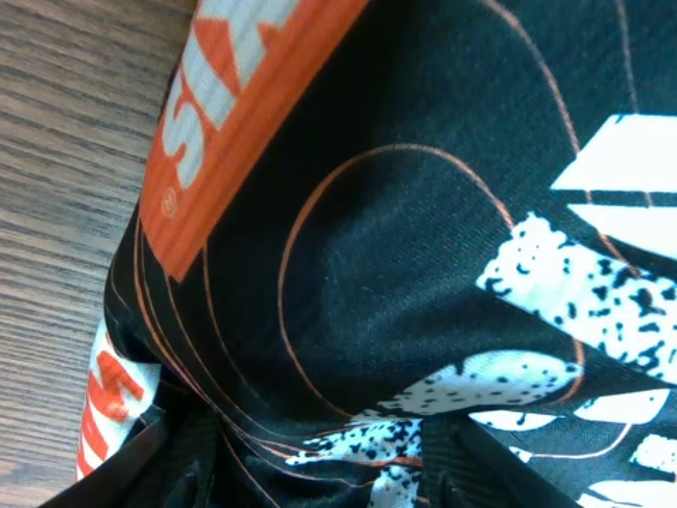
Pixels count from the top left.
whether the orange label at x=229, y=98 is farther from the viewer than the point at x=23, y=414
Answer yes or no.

no

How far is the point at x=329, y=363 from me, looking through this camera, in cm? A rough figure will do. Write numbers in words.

seven centimetres

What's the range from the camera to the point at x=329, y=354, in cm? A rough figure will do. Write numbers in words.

seven centimetres

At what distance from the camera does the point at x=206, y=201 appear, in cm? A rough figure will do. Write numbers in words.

six centimetres

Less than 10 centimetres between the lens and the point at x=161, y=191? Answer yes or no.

yes

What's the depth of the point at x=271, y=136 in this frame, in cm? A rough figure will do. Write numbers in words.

six centimetres

